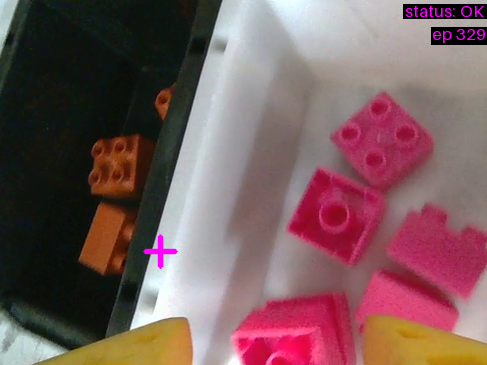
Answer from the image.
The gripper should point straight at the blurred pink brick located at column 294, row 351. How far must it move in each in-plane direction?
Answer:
Right by 6mm, down by 32mm
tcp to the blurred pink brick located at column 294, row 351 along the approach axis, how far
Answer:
24mm
